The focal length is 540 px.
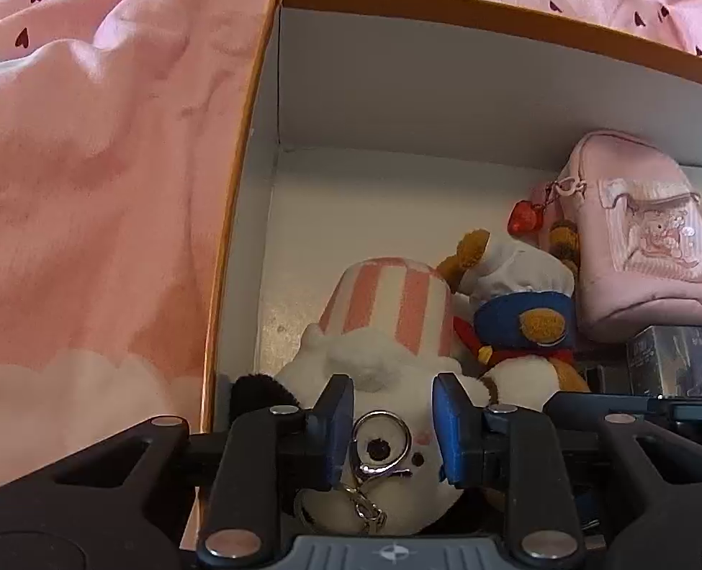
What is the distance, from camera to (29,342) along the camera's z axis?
7.15 inches

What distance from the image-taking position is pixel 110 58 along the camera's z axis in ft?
0.840

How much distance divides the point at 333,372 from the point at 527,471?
0.108m

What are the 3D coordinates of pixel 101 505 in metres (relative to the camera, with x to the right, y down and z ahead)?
(-0.036, 0.031, 0.067)

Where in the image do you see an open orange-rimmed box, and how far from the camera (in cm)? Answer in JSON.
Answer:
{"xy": [528, 19], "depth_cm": 21.3}

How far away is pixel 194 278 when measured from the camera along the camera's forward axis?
0.793 ft

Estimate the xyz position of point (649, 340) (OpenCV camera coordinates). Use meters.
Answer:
(0.131, 0.026, 0.212)

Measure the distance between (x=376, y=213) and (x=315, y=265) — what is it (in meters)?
0.045

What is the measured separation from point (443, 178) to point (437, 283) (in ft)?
0.362

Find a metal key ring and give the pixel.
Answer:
[380, 444]

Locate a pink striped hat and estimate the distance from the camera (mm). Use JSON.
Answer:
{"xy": [384, 311], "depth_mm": 196}

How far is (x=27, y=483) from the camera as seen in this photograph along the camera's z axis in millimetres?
68

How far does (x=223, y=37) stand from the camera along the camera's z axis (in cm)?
31.2

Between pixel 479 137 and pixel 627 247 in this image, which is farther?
pixel 479 137

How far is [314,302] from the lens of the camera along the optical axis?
257mm

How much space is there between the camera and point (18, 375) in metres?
0.172

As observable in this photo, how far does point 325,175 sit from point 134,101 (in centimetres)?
11.4

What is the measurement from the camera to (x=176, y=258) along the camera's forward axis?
238mm

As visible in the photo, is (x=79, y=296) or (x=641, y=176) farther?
(x=641, y=176)

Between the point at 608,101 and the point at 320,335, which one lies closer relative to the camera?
the point at 320,335
